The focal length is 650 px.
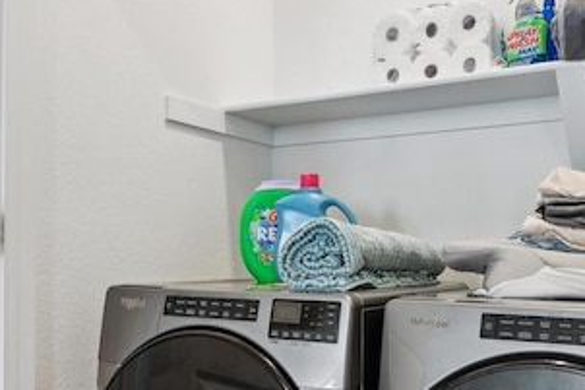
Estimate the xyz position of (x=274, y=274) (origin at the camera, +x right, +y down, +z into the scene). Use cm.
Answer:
(-5, 21, 169)

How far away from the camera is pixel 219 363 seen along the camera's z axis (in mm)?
1259

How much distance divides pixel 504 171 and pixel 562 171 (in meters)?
0.45

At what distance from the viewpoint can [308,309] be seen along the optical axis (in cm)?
122

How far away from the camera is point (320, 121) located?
2171 millimetres

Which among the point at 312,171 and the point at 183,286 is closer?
the point at 183,286

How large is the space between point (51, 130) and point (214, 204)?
0.58m

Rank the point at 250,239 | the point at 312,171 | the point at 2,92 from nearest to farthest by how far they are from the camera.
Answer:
1. the point at 2,92
2. the point at 250,239
3. the point at 312,171

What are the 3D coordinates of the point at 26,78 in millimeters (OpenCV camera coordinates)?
(-575, -245, 1494)

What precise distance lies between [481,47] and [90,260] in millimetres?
1162

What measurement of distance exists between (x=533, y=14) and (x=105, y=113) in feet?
3.64

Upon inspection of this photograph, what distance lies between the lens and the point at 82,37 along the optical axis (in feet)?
5.43

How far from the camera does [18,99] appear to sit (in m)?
1.47

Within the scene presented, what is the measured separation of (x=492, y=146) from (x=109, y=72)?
107 centimetres

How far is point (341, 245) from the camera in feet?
4.36

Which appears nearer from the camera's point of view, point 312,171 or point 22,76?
point 22,76

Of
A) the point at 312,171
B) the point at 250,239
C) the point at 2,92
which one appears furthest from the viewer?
the point at 312,171

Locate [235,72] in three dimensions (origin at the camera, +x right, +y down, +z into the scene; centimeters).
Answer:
(-18, -38, 216)

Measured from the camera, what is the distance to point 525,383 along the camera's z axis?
960 millimetres

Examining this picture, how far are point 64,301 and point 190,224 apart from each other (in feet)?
1.57

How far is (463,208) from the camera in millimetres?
1906

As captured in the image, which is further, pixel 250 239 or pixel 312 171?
pixel 312 171

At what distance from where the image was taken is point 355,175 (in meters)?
2.10
